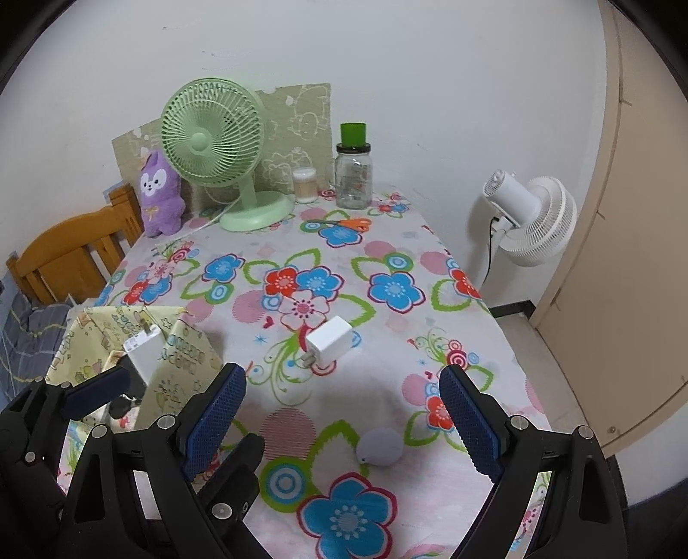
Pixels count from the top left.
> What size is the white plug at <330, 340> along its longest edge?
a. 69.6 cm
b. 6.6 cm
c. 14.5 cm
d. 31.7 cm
b
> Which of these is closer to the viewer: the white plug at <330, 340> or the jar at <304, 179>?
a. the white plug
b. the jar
a
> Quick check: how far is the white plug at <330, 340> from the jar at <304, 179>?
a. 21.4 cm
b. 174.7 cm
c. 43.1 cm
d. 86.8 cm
c
